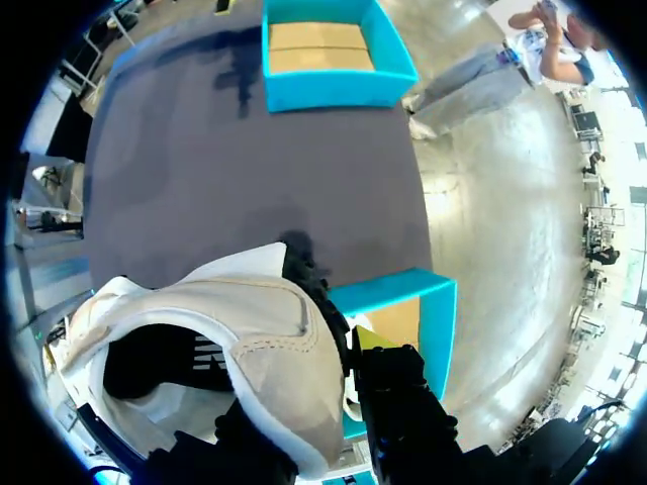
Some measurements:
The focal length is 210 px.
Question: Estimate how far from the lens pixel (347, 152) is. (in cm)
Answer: 43.2 cm

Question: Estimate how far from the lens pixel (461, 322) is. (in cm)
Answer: 162.3 cm

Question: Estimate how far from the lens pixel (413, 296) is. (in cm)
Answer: 34.8 cm

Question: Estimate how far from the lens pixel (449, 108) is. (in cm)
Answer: 88.4 cm

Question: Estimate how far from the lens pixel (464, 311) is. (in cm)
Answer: 161.2 cm

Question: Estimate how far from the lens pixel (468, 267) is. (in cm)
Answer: 155.3 cm

